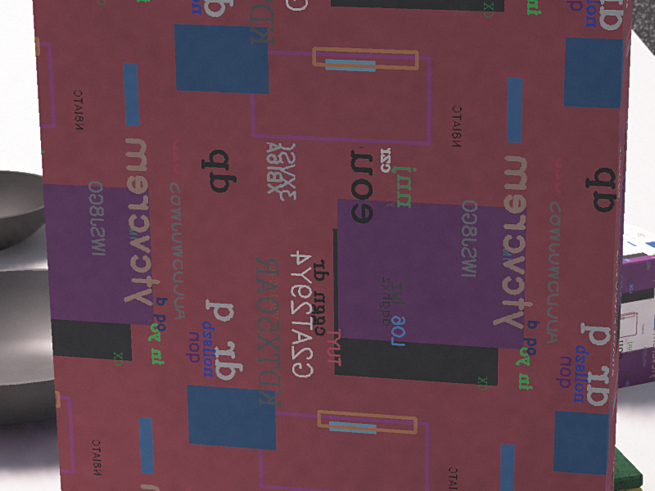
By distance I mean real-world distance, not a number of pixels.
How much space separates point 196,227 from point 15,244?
21.31 inches

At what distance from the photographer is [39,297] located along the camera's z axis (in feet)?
3.690

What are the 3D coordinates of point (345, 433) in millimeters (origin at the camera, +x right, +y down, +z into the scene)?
(7, 73, 781)

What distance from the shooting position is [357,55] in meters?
0.732

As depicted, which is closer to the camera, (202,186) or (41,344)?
(202,186)

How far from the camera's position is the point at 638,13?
506.3 centimetres

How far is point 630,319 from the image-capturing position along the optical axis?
1.051m

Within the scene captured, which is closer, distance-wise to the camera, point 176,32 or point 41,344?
point 176,32

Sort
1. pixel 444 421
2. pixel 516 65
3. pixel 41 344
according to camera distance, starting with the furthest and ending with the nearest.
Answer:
pixel 41 344 → pixel 444 421 → pixel 516 65

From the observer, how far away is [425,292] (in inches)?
29.76

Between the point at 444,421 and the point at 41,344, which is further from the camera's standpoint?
the point at 41,344

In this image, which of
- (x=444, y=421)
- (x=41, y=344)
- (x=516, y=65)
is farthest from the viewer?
(x=41, y=344)

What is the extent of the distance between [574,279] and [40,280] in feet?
1.510

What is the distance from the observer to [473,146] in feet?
2.408

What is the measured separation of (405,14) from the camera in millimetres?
723

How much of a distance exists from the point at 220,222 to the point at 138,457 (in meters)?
0.107

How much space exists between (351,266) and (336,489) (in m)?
0.094

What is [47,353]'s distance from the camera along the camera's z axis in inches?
43.51

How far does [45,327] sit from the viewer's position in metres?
1.116

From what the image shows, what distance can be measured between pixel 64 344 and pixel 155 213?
69 millimetres

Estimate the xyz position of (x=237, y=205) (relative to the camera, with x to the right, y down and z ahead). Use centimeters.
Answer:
(-3.4, -1.5, 76.0)

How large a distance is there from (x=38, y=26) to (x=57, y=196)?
6.7 centimetres

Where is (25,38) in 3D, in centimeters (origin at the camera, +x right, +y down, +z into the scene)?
(-28.0, -19.2, 186.3)
